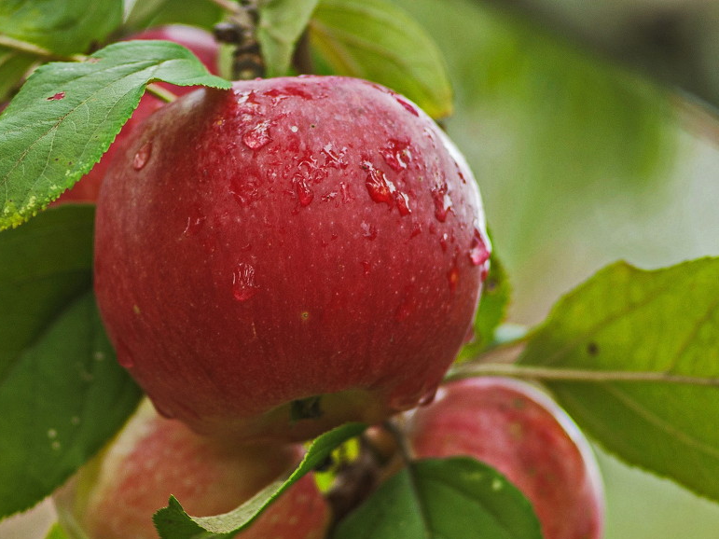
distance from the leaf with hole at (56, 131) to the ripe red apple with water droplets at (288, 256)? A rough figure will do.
45 mm
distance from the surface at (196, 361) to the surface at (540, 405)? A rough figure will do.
119 mm
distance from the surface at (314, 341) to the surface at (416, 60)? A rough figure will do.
133 mm
